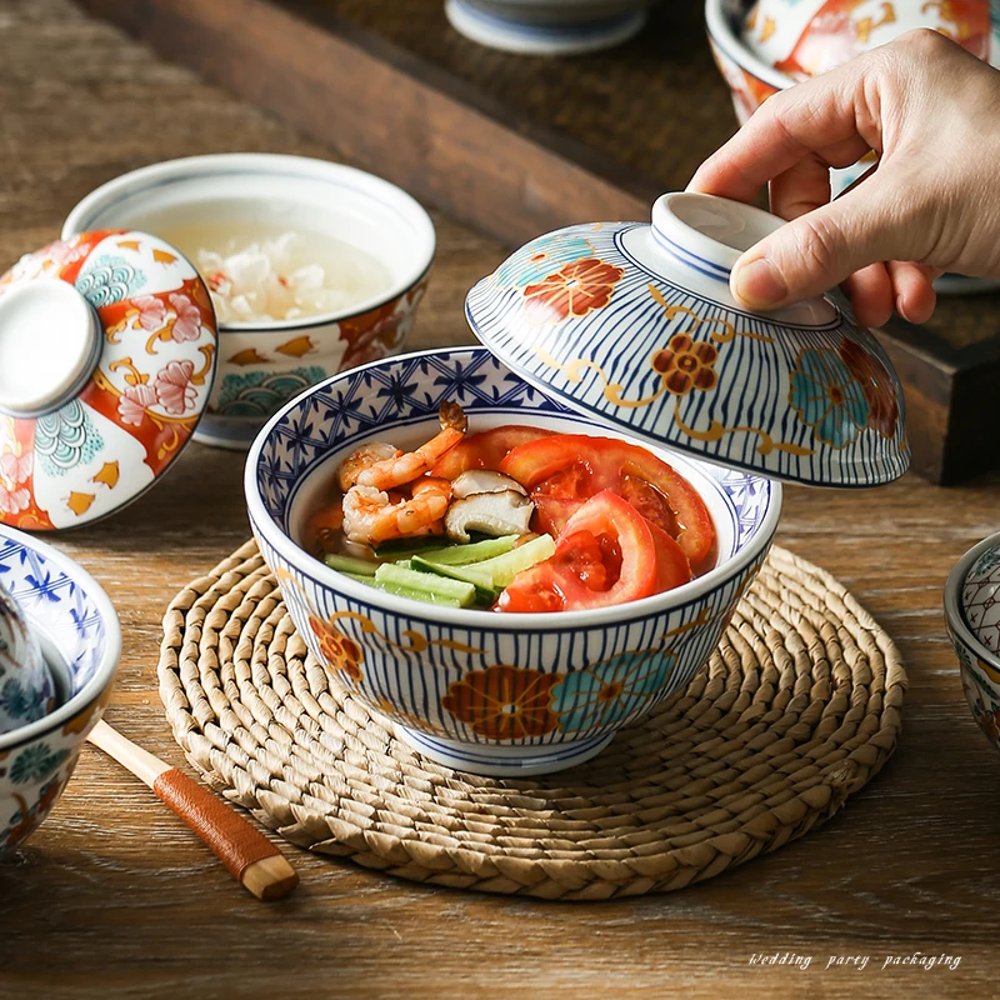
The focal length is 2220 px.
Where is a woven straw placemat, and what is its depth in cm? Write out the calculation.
Location: (564, 823)
Endpoints: (174, 733), (889, 753)
Apparent size = √((889 - 174)² + (753 - 733)²) = 715 px
Actual size ≈ 20.3 cm
Distance from the camera = focal length × actual size / apparent size = 2220 × 20.3 / 715 = 63.0 cm
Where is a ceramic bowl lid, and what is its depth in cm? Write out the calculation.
Location: (695, 348)
Endpoints: (500, 265), (905, 434)
Apparent size = √((905 - 500)² + (434 - 265)²) = 439 px
Actual size ≈ 11.5 cm
Distance from the camera = focal length × actual size / apparent size = 2220 × 11.5 / 439 = 58.2 cm
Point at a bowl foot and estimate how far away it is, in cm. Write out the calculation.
Location: (503, 755)
Endpoints: (398, 738), (595, 755)
Apparent size = √((595 - 398)² + (755 - 738)²) = 198 px
Actual size ≈ 5.6 cm
Distance from the camera = focal length × actual size / apparent size = 2220 × 5.6 / 198 = 62.8 cm
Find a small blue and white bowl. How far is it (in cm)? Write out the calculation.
Location: (485, 651)
Endpoints: (249, 456), (680, 685)
Apparent size = √((680 - 249)² + (685 - 456)²) = 488 px
Actual size ≈ 12.9 cm
Distance from the camera = focal length × actual size / apparent size = 2220 × 12.9 / 488 = 58.7 cm
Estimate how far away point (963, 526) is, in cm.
77.6
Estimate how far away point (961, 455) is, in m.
0.797
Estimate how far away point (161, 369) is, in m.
0.722
